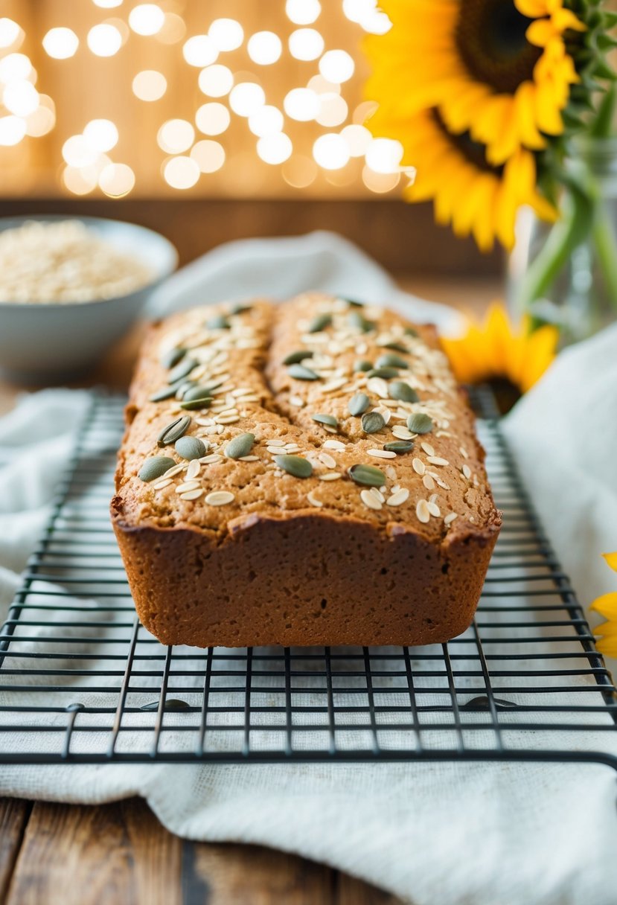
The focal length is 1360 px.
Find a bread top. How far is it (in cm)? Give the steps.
Position in the image: (289, 423)
Endpoints: (126, 409), (477, 442)
Apparent size = sqrt((477 - 126)**2 + (442 - 409)**2) = 353 px
Actual size ~ 11.3 cm
Distance from the camera = focal length * actual size / apparent size = 1360 * 11.3 / 353 = 43.5 cm
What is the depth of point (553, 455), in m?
0.503
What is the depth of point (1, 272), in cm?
59.3
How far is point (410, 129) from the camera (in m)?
0.501
